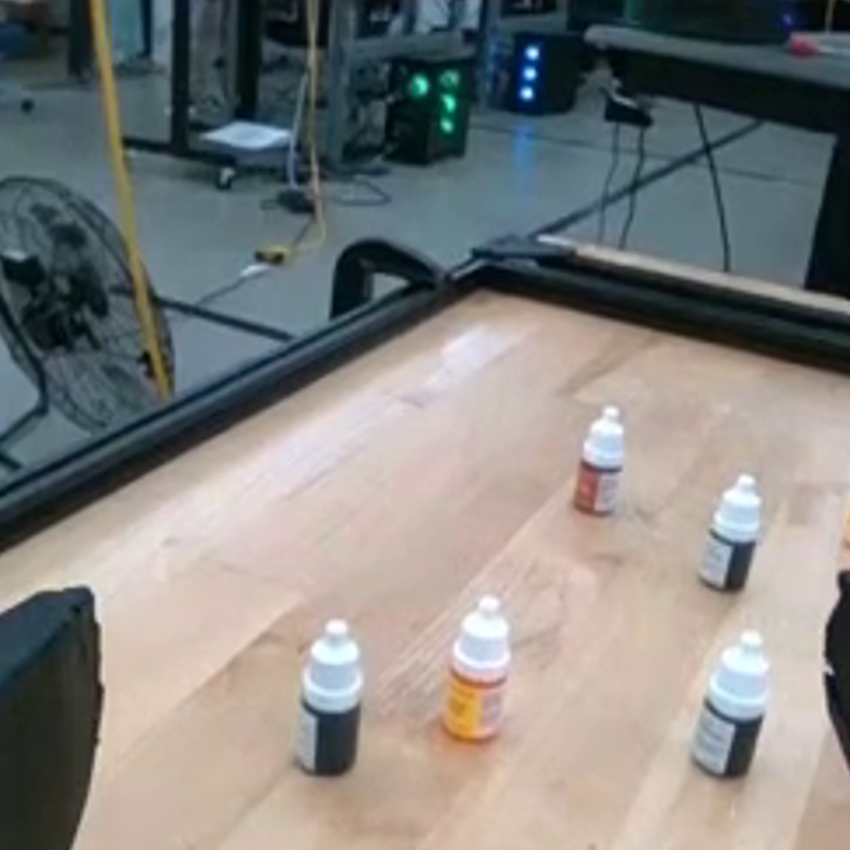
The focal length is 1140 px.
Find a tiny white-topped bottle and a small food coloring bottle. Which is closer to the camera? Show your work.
Tiny white-topped bottle: pixel (736, 526), depth ≈ 45.9 cm
Small food coloring bottle: pixel (477, 655), depth ≈ 36.0 cm
Compare the depths: 36.0 < 45.9
Closer to the camera: small food coloring bottle
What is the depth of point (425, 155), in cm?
410.1
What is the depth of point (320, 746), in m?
0.347
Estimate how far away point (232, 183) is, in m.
3.797
